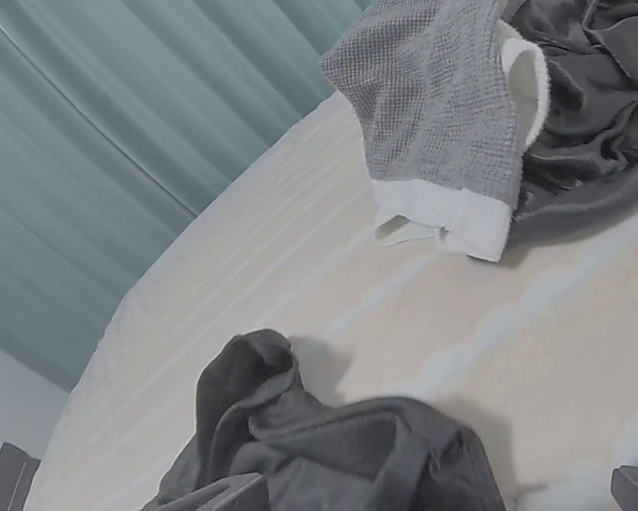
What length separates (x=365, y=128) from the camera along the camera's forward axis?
0.285 metres

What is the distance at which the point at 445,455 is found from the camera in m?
0.097

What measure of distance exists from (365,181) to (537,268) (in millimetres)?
236

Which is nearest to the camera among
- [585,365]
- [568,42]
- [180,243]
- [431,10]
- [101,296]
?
[585,365]

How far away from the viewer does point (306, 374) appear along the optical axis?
8.87 inches

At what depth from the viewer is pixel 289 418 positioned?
17.3 centimetres

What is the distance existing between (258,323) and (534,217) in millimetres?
244

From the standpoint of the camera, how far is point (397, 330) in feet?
0.626

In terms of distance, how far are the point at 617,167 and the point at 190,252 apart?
855 millimetres

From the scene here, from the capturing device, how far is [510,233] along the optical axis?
152mm

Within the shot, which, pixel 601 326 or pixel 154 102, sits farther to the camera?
pixel 154 102

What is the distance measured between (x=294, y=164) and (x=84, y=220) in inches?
55.32

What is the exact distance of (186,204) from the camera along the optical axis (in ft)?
5.284

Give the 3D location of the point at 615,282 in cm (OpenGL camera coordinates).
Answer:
(11.1, -0.9, -11.4)

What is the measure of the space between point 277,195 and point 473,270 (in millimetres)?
453

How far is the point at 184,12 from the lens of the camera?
122.3 cm

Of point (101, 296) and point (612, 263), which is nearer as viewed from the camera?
point (612, 263)

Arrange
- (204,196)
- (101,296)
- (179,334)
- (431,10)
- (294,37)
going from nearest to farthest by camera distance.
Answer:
(431,10), (179,334), (294,37), (204,196), (101,296)

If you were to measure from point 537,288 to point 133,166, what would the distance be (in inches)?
65.40

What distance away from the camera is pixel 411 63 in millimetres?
226

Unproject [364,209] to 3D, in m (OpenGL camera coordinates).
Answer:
(0.038, 0.039, -0.321)

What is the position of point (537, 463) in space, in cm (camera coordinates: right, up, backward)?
(6.7, -6.7, -9.6)

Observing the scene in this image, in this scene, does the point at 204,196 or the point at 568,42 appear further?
the point at 204,196
